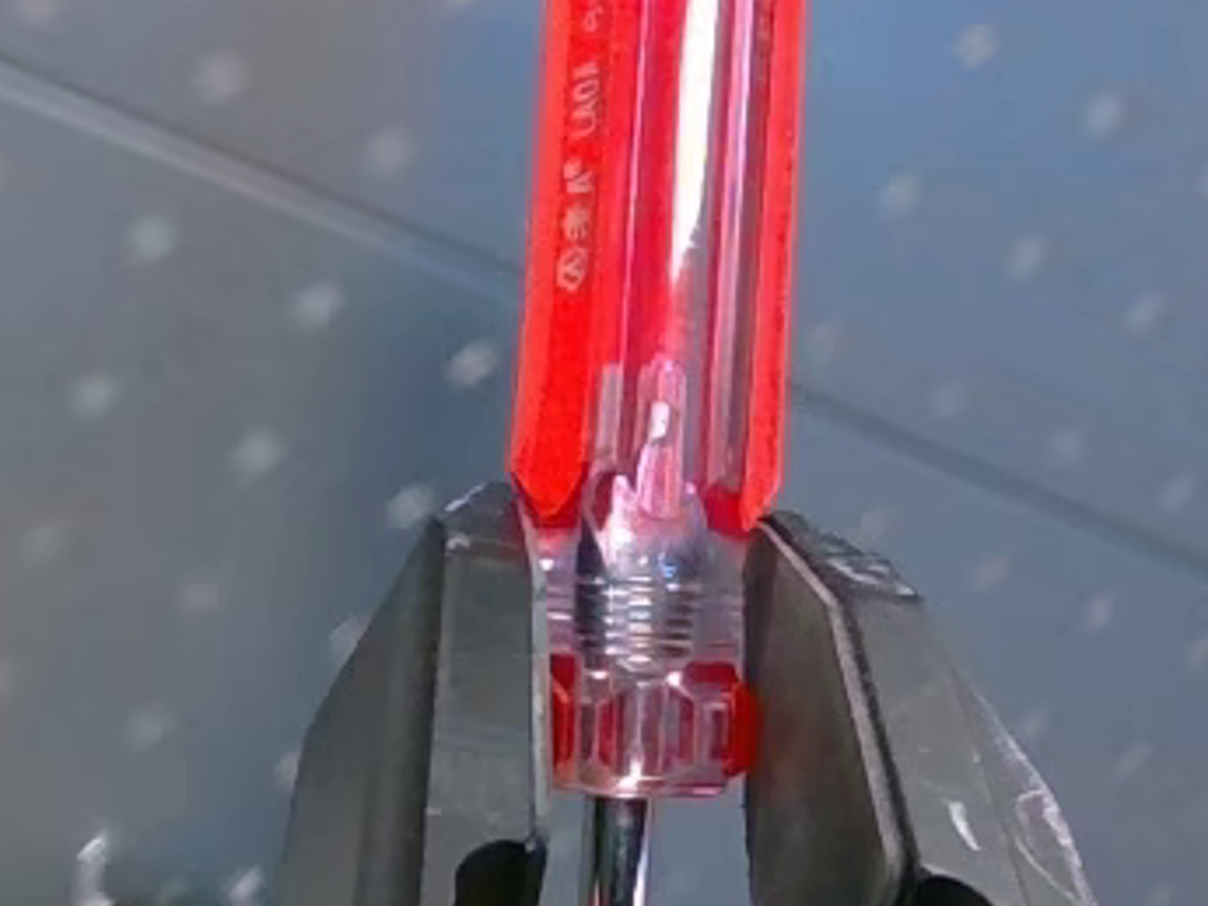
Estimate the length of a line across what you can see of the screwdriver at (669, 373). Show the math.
Real span ≈ 2.4 cm
Opposite edges: (519, 366), (785, 379)
Apparent span = sqrt((785 - 519)^2 + (379 - 366)^2) = 266 px
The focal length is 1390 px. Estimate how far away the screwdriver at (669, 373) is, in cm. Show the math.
Depth = focal length * real span / apparent span = 1390 * 2.4 / 266 = 12.5 cm
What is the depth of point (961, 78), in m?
0.209
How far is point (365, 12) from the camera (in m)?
0.189
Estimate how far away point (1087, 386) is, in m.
0.229
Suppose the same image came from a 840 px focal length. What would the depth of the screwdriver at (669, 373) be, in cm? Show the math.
Depth = focal length * real span / apparent span = 840 * 2.4 / 266 = 7.6 cm
